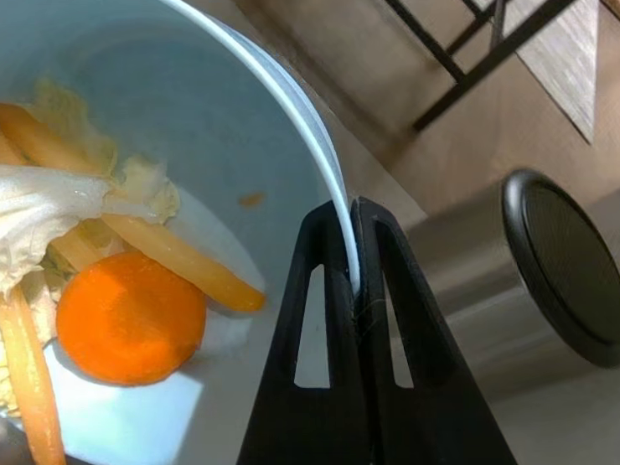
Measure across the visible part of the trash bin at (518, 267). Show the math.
Physical span: about 18.7 cm
Edges: (481, 193), (572, 376)
Apparent span = sqrt((572 - 481)^2 + (376 - 193)^2) = 204 px
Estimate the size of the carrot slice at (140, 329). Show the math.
Physical span: about 4.2 cm
Edges: (68, 285), (188, 358)
Apparent span = sqrt((188 - 68)^2 + (358 - 285)^2) = 140 px
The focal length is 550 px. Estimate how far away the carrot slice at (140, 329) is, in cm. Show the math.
Depth = focal length * physical span / apparent span = 550 * 4.2 / 140 = 16.5 cm
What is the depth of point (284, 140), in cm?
14.5
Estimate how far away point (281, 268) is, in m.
0.171
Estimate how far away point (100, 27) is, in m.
0.134
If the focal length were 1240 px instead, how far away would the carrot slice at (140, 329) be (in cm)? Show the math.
Depth = focal length * physical span / apparent span = 1240 * 4.2 / 140 = 37.2 cm
